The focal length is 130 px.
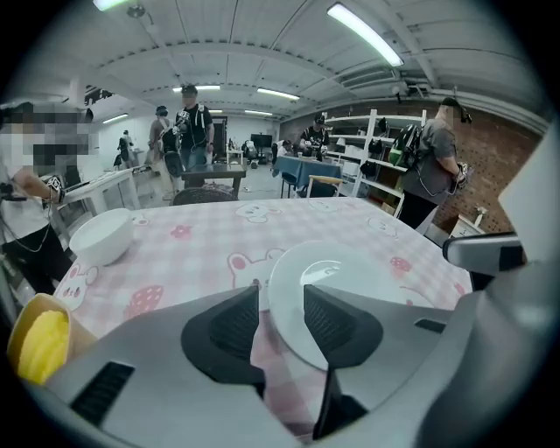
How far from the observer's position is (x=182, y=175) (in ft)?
3.456

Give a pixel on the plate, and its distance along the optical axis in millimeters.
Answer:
(338,267), 160 millimeters

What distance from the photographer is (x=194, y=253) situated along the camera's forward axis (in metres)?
0.154

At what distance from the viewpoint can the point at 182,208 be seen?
247 mm

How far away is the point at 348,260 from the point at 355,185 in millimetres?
3086

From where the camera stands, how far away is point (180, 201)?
522 millimetres

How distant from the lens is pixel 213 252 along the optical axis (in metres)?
0.160

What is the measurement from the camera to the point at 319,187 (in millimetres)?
1396

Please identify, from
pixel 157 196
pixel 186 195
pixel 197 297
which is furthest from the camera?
pixel 157 196

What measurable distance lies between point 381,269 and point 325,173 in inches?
67.32

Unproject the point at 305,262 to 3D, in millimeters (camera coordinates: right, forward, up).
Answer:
(31, 159, -47)

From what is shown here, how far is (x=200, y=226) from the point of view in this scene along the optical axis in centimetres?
20.5

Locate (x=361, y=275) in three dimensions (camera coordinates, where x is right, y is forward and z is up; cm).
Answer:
(10.4, 14.9, -6.6)

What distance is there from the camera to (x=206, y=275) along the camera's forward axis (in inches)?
5.11

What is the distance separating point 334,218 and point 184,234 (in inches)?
11.50

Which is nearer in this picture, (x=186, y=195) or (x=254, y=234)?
(x=254, y=234)

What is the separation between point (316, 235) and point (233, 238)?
13.3 centimetres

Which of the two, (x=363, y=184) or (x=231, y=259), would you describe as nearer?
(x=231, y=259)
